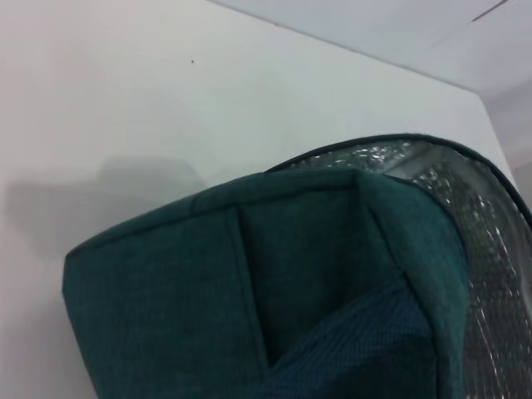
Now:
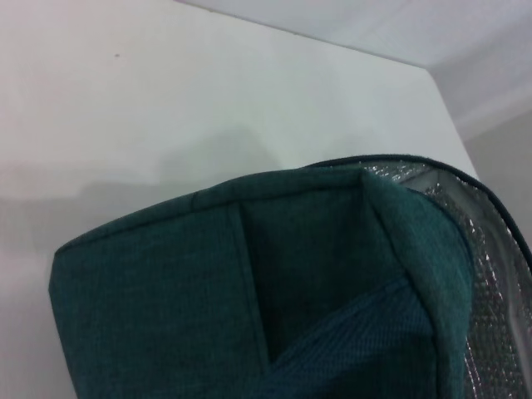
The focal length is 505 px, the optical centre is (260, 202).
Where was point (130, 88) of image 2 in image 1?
[203, 91]
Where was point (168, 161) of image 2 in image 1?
[233, 160]
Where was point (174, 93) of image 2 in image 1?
[242, 98]
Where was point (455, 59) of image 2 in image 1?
[507, 86]
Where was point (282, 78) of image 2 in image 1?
[339, 92]
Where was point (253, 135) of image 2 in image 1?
[310, 143]
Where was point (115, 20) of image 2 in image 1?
[194, 28]
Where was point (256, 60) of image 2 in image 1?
[316, 73]
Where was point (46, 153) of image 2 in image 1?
[130, 143]
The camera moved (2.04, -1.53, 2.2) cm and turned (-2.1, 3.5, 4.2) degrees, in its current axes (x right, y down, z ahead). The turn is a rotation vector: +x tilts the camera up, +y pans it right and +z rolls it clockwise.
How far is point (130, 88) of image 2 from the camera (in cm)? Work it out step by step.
Same point in image 1: (203, 91)
Lens distortion: small
Without the rotation = (203, 91) rotated by (2.1, -3.5, -4.2) degrees = (162, 76)
Shift in x = 162 - 130 = 32 px
Pixels from centre = 162 - 260 = -98 px
Depth = (focal length × move right - pixels from centre × move ahead) / shift = (505 × 2.04 - (-98) × 2.2) / 32 = (1030.2 - (-215.6)) / 32 = 1245.8 / 32 = 38.9 cm
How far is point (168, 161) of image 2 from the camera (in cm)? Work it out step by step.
Same point in image 1: (233, 160)
Lens distortion: small
Without the rotation = (233, 160) rotated by (2.1, -3.5, -4.2) degrees = (198, 144)
Shift in x = 198 - 168 = 30 px
Pixels from centre = 198 - 260 = -62 px
Depth = (focal length × move right - pixels from centre × move ahead) / shift = (505 × 2.04 - (-62) × 2.2) / 30 = (1030.2 - (-136.4)) / 30 = 1166.6 / 30 = 38.9 cm
